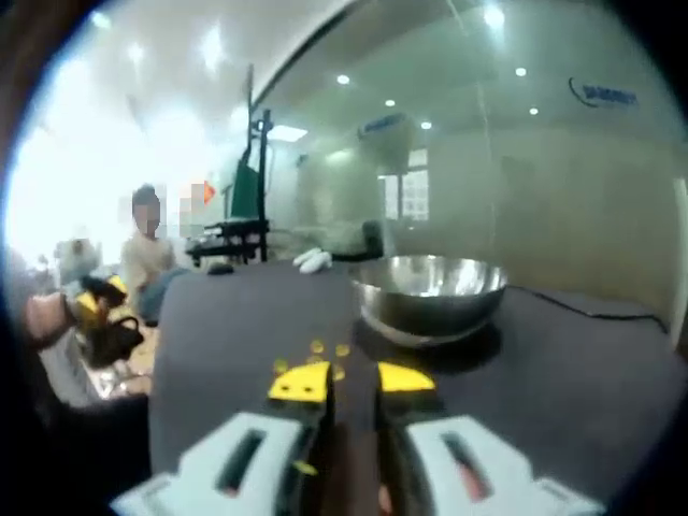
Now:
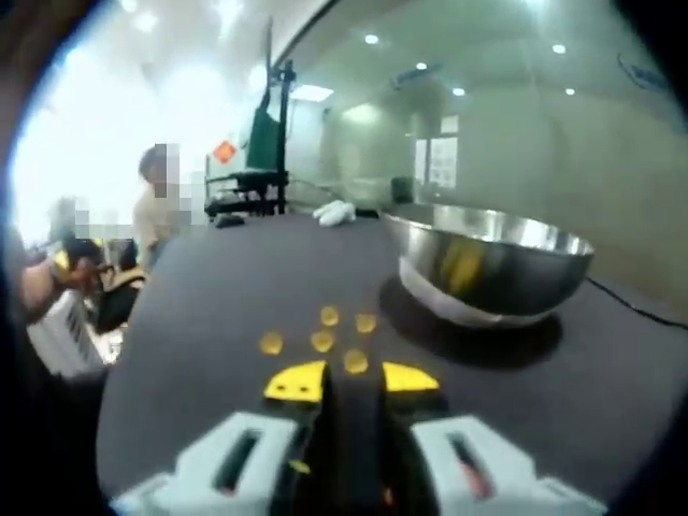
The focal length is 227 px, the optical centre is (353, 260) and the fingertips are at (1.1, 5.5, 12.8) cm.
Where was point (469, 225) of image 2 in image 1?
[415, 272]
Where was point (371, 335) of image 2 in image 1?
[346, 358]
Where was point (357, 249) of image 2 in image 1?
[334, 294]
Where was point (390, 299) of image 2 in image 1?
[360, 331]
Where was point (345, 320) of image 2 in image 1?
[328, 349]
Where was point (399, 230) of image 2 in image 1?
[361, 289]
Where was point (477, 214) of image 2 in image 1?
[421, 262]
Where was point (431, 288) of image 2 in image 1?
[385, 326]
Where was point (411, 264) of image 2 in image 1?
[369, 309]
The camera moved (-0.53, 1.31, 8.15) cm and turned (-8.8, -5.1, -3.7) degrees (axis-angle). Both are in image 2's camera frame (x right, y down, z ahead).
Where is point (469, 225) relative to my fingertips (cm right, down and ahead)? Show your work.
Match in image 1: (415, 272)
Lens distortion: too large to triangulate
Depth ≈ 24.3 cm
Right of the camera ≈ 13.8 cm
Down from the camera ≈ -4.3 cm
From the fingertips = (right, down, depth) - fingertips = (13.8, -4.3, 24.3) - (1.1, 5.5, 12.8) = (12.7, -9.8, 11.5) cm
Would closing now pinch that exact spot? no
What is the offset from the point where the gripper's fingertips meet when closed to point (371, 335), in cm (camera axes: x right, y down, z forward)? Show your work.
Match in image 1: (346, 358)
Lens distortion: too large to triangulate
Depth ≈ 16.6 cm
Right of the camera ≈ 1.3 cm
Down from the camera ≈ 5.7 cm
From the fingertips = (right, down, depth) - fingertips = (1.3, 5.7, 16.6) - (1.1, 5.5, 12.8) = (0.2, 0.2, 3.8) cm
Would closing now pinch that exact spot? no
